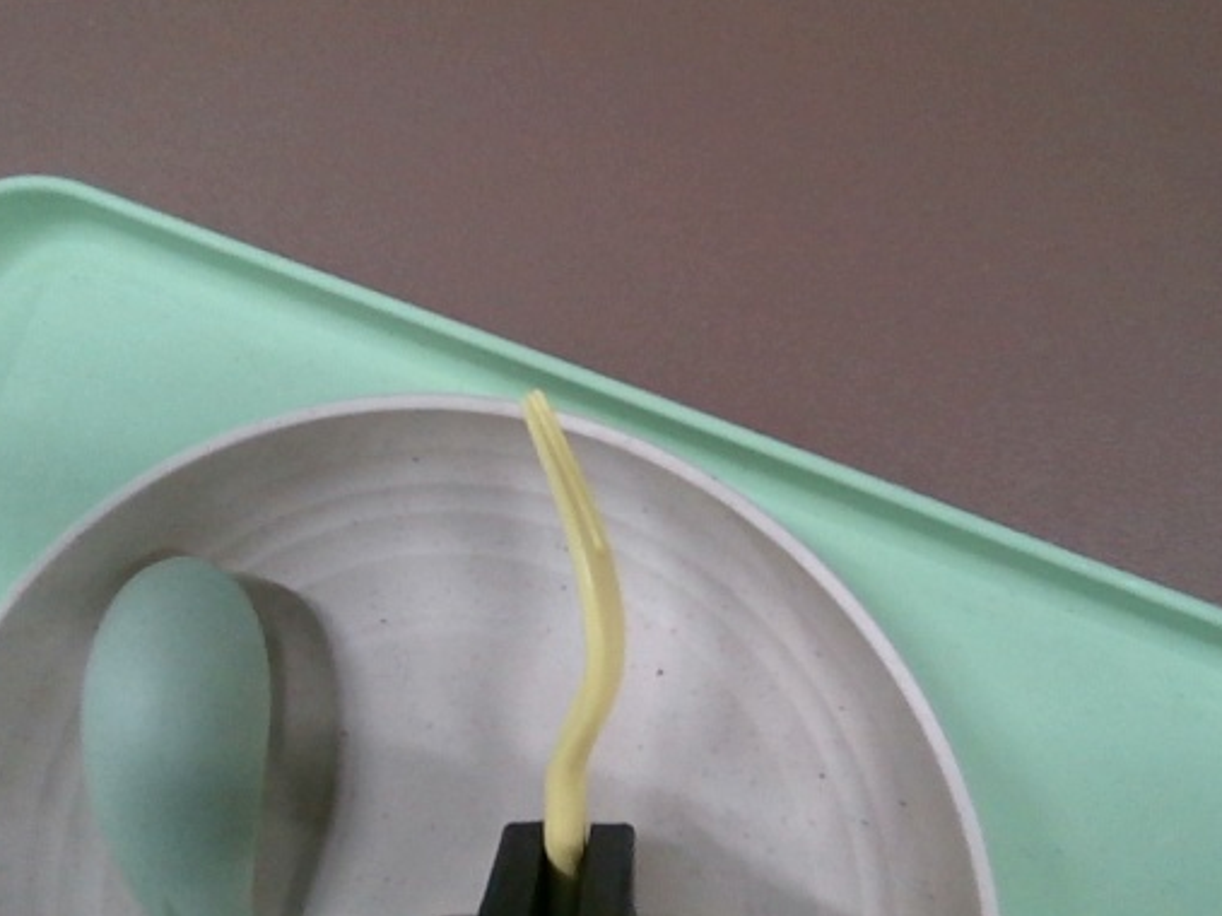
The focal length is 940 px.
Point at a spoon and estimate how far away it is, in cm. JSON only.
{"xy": [177, 683], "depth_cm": 16.3}
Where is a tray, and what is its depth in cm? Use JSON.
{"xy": [1179, 762], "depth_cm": 17.3}
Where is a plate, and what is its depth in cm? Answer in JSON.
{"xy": [777, 762], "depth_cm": 17.8}
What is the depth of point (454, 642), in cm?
18.5
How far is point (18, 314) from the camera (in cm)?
20.2
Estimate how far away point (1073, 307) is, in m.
0.183
